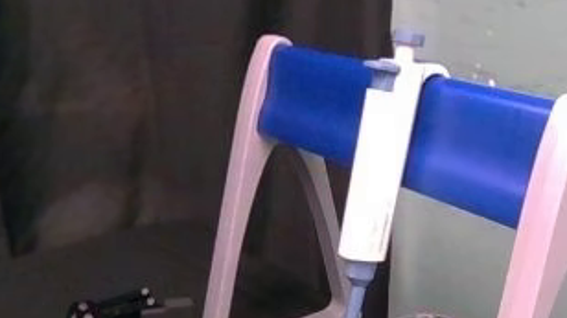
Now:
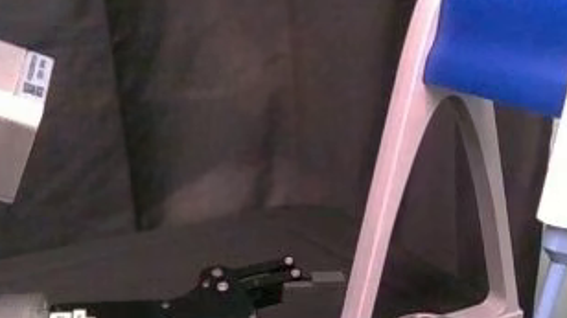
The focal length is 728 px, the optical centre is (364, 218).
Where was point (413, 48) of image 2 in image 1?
[248, 103]
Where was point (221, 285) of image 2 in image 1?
[87, 317]
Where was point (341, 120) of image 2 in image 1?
[202, 143]
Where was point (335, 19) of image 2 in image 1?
[192, 53]
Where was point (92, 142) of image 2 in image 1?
out of view
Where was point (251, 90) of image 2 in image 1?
[115, 120]
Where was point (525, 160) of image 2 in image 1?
hidden
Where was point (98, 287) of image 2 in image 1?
out of view
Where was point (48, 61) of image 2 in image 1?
out of view
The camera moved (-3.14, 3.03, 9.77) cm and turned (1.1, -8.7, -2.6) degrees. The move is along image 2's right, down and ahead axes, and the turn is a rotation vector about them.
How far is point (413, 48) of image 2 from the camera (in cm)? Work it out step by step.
In image 1: (248, 103)
Lens distortion: small
Without the rotation = (248, 103) rotated by (-1.1, 8.7, 2.6) degrees = (365, 116)
Shift in y = 116 - 48 = 68 px
Pixels from centre = 116 - 218 = -102 px
Depth = (focal length * move down - pixels from centre * move ahead) / shift = (728 * 3.03 - (-102) * 9.77) / 68 = (2205.84 - (-996.54)) / 68 = 3202.38 / 68 = 47.1 cm
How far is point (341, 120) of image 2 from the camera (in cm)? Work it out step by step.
In image 1: (202, 143)
Lens distortion: small
Without the rotation = (202, 143) rotated by (-1.1, 8.7, 2.6) degrees = (318, 154)
Shift in y = 154 - 120 = 34 px
Pixels from centre = 154 - 218 = -64 px
Depth = (focal length * move down - pixels from centre * move ahead) / shift = (728 * 3.03 - (-64) * 9.77) / 34 = (2205.84 - (-625.28)) / 34 = 2831.12 / 34 = 83.3 cm
